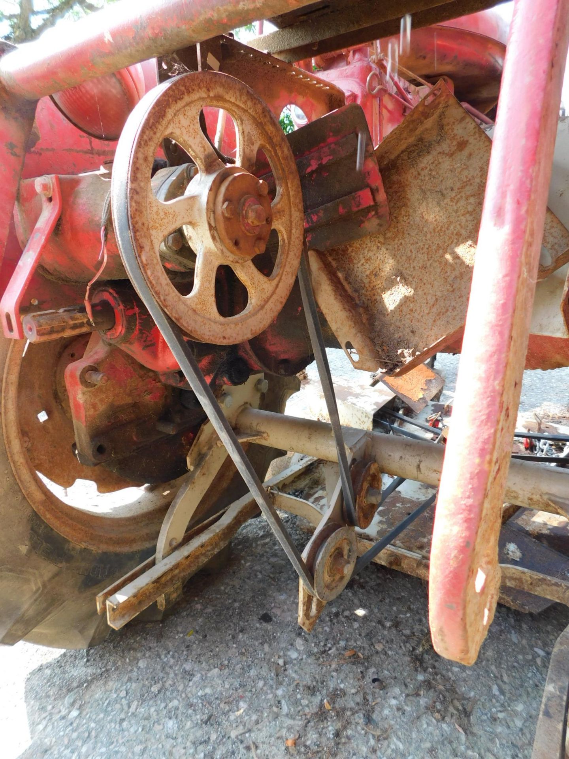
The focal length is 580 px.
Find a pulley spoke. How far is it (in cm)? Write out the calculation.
Location: (194, 139)
Endpoints: (178, 111), (213, 171)
Span in pixels = √((213 − 178)² + (171 − 111)²) = 69 px
True span ≈ 7.2 cm
Distance from the camera = focal length × true span ÷ span in pixels = 580 × 7.2 ÷ 69 = 60.5 cm
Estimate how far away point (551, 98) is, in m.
0.412
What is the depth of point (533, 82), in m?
0.410
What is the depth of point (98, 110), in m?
0.771
